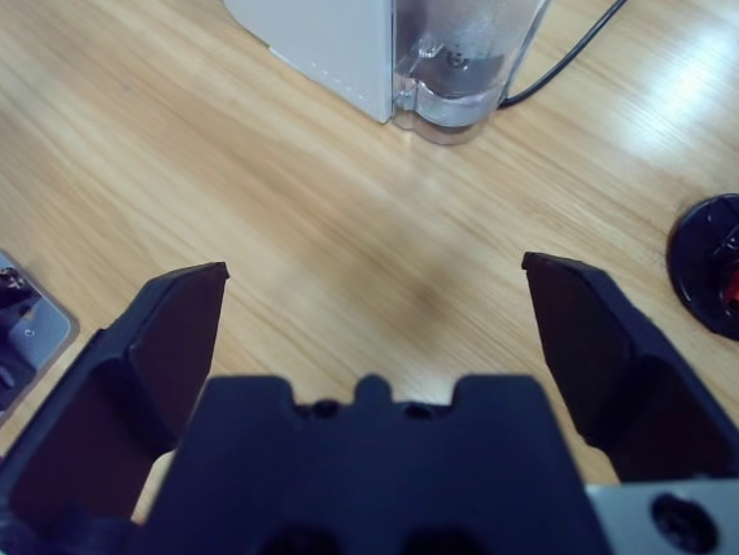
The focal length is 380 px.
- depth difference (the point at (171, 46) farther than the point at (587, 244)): 5.7 centimeters
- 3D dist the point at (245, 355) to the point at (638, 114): 36.2 centimeters
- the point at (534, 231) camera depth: 29.2 centimeters
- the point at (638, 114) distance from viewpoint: 30.9 centimeters
